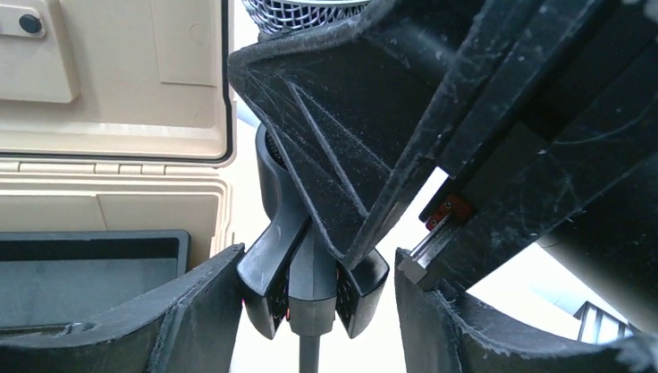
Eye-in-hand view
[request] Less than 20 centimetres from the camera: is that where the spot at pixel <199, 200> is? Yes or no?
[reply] no
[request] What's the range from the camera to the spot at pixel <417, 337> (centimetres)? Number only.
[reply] 9.9
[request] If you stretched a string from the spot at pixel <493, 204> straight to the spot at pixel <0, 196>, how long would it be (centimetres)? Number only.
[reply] 40.4
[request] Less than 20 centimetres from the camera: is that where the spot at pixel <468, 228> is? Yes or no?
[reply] yes
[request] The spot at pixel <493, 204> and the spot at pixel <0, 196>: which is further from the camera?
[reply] spot at pixel <0, 196>
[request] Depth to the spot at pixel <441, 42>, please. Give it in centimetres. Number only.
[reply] 6.3
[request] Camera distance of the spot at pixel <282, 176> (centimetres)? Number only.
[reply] 14.2
